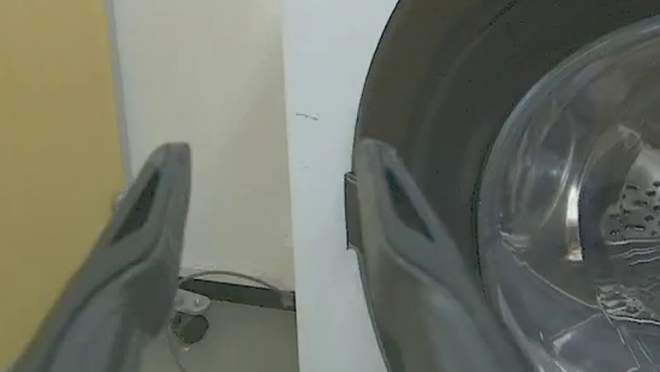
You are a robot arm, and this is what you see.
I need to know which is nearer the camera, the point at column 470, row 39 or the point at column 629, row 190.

point at column 470, row 39

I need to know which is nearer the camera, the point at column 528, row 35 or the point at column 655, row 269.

point at column 528, row 35

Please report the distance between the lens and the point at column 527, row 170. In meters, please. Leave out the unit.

0.463

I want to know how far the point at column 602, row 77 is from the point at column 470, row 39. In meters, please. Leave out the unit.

0.105

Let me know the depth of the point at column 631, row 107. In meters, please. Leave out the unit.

0.432

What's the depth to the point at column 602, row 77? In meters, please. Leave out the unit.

0.419

